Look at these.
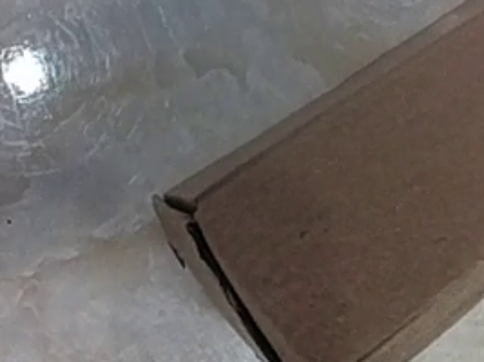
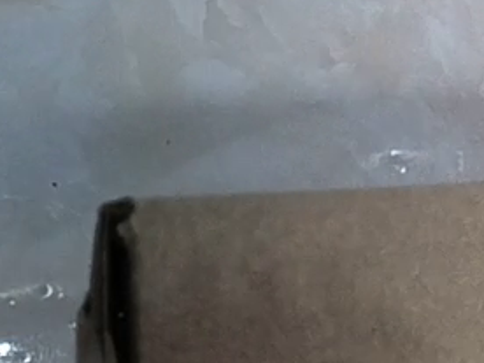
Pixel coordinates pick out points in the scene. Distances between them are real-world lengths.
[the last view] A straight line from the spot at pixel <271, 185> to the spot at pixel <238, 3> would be 2.2 inches long.
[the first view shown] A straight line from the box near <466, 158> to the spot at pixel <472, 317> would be 5.9 inches long.
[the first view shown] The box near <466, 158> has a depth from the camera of 4.4 inches.
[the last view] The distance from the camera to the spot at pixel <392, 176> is 6.4 inches.
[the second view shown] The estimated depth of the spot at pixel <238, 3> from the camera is 6.8 inches.
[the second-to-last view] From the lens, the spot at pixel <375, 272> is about 3.9 inches away.
